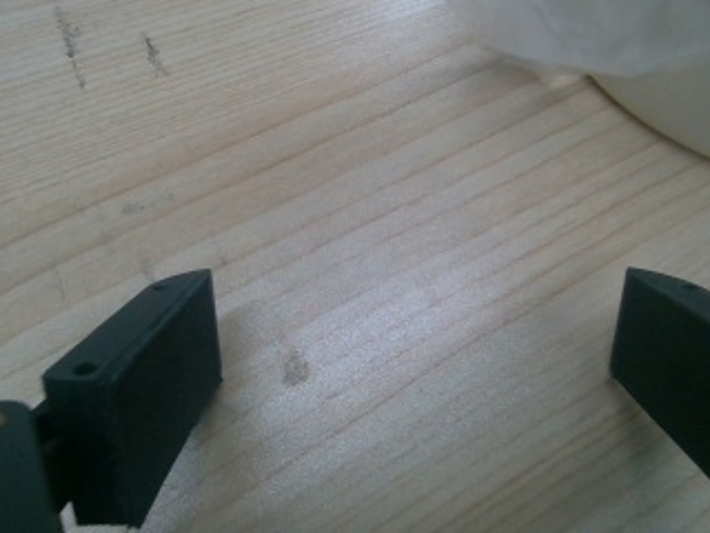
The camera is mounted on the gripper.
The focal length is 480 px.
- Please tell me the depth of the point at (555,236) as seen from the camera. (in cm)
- ~12.1 centimetres
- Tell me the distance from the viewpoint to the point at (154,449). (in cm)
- ~7.0 centimetres
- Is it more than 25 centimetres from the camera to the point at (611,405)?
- no
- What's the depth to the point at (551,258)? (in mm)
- ~119 millimetres
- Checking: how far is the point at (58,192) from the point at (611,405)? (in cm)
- ~14.5 centimetres
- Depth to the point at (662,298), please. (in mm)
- ~78 millimetres
